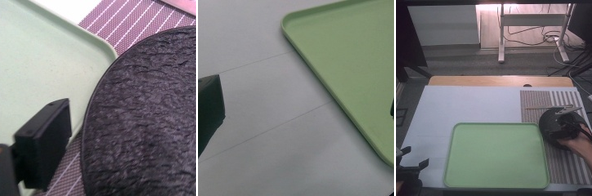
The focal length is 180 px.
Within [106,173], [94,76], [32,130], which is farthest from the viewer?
[94,76]

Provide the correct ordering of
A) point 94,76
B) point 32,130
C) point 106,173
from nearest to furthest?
point 32,130, point 106,173, point 94,76

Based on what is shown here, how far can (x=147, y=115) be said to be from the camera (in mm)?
140

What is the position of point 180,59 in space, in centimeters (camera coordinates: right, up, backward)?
(7.4, 3.5, -15.1)

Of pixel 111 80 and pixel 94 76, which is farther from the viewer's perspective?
pixel 94 76

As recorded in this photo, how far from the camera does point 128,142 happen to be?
13.4cm

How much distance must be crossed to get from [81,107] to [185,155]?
0.313 feet

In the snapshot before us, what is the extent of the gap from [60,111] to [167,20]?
0.537ft

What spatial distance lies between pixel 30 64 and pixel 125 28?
0.103m

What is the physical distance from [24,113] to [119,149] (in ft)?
0.300

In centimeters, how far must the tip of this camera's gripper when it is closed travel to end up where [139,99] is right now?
3.6

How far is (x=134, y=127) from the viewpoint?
5.40 inches

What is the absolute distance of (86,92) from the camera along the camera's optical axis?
16.6 cm

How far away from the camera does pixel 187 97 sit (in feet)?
0.470

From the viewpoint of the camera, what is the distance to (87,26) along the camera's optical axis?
193 mm

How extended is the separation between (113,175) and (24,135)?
0.080 meters

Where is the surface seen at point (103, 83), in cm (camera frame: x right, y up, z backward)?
(0.5, 1.1, -14.3)

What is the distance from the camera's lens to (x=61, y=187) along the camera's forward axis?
0.143 metres

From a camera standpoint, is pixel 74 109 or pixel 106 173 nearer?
pixel 106 173

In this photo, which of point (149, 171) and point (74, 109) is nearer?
point (149, 171)

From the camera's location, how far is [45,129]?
0.071m

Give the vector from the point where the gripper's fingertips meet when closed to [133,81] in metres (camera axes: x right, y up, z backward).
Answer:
(0.006, 0.020, -0.037)

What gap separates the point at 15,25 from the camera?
0.667 ft

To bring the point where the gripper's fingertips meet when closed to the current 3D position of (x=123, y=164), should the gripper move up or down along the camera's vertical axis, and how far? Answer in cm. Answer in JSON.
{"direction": "down", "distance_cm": 4.2}

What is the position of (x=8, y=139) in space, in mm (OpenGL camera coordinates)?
(-75, -36, -161)

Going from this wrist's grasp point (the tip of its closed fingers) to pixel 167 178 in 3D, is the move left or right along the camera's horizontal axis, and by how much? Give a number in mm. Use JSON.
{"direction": "right", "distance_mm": 27}

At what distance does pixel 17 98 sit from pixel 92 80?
0.232 feet
